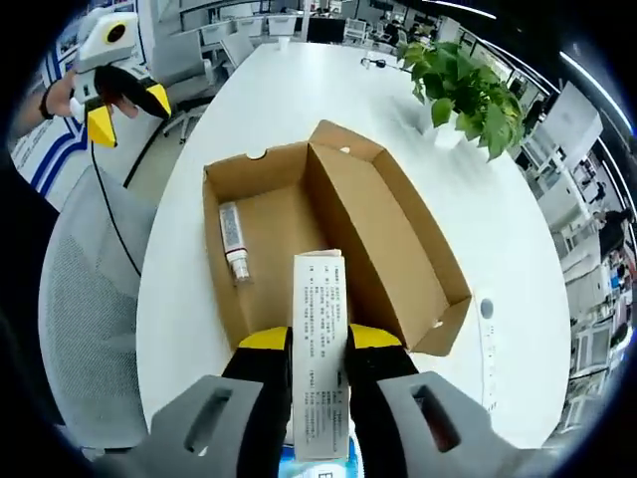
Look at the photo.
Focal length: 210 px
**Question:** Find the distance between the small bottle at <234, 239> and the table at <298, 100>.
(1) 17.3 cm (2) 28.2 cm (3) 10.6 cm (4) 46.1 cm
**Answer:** 4

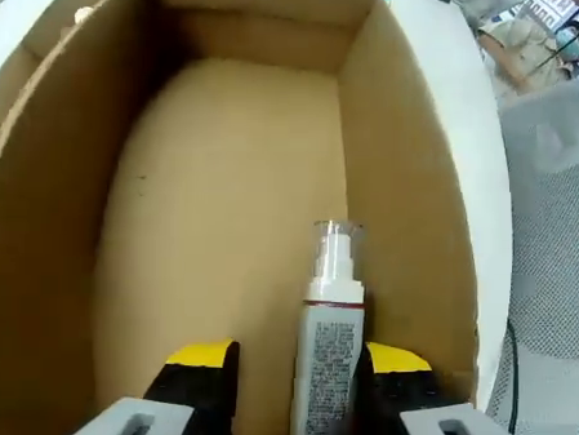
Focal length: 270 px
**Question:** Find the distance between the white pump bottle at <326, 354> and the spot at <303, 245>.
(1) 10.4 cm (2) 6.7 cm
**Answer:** 2

